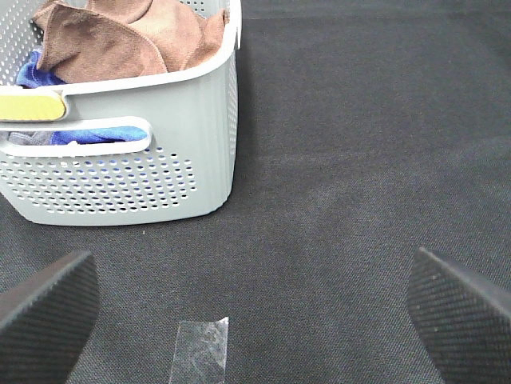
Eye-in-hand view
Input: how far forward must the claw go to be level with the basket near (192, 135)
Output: Measured along the approach axis, the fingertips are short of the basket near (192, 135) by 21.4cm.
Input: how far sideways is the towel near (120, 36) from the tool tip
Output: Seen from the wrist camera, the towel near (120, 36) is offset from the fingertips by 14.8cm left.
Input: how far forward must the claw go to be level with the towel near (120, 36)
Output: The forward distance from the fingertips along the approach axis to the towel near (120, 36) is 38.1cm.
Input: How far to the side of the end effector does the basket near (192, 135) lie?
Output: The sideways correction needed to align the end effector with the basket near (192, 135) is 4.8cm left.
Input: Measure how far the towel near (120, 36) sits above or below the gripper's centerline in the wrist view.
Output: To line the gripper up with the towel near (120, 36) in its own frame, it must move 5.9cm up.
